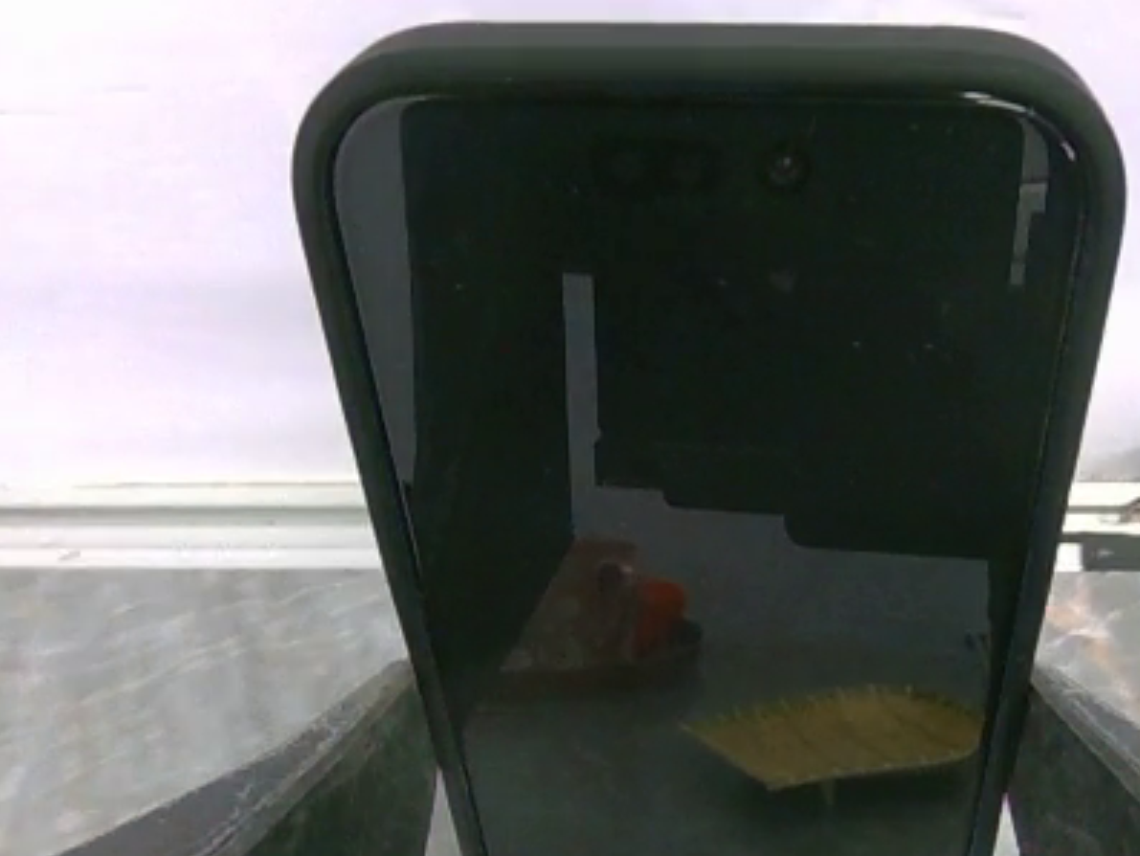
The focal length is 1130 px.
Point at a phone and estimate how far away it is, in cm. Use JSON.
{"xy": [710, 320], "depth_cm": 10.7}
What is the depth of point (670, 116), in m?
0.10
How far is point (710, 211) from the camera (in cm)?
10.0
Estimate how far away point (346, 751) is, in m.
0.11
